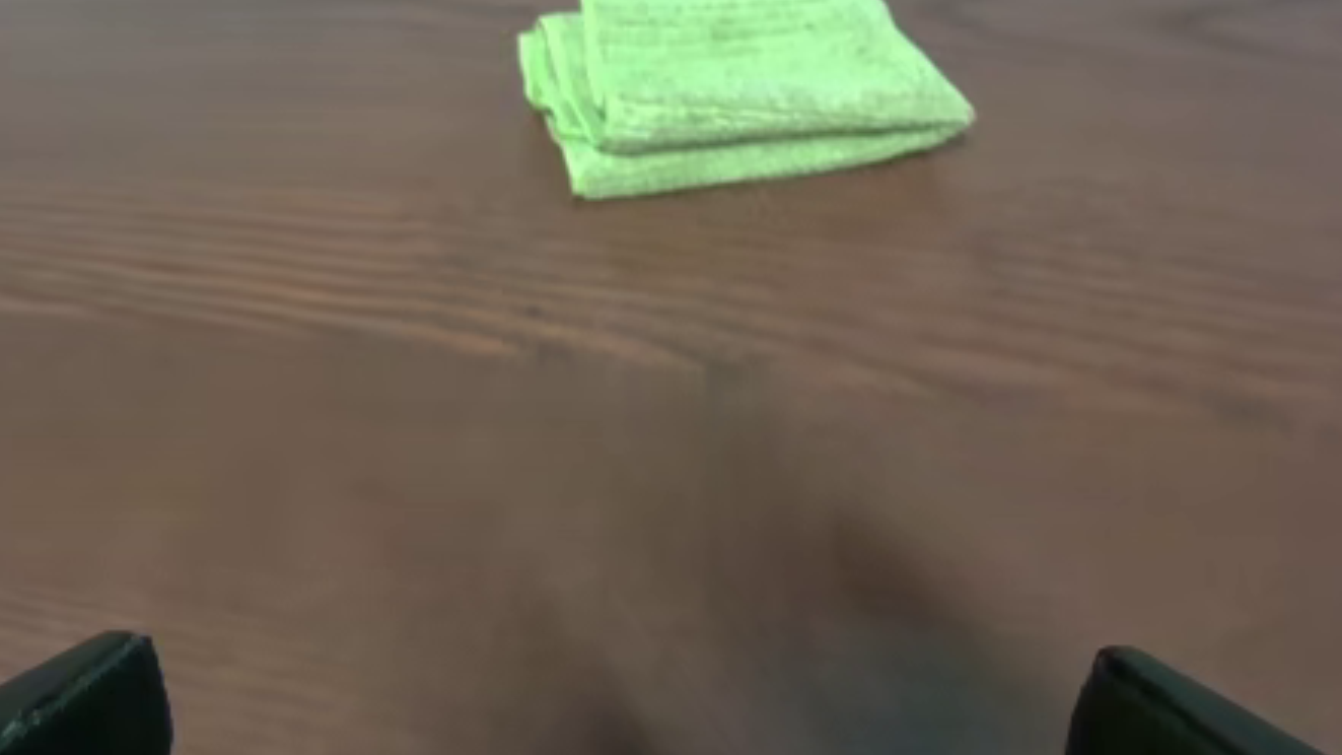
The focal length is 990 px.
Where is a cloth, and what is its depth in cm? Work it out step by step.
Location: (734, 71)
Edges: (521, 68), (890, 20)
Size in the image = √((890 - 521)² + (68 - 20)²) = 372 px
Actual size ≈ 15.5 cm
Distance from the camera = focal length · actual size / size in the image = 990 · 15.5 / 372 = 41.2 cm
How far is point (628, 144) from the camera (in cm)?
36.8
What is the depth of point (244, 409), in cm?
32.2
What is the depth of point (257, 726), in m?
0.249
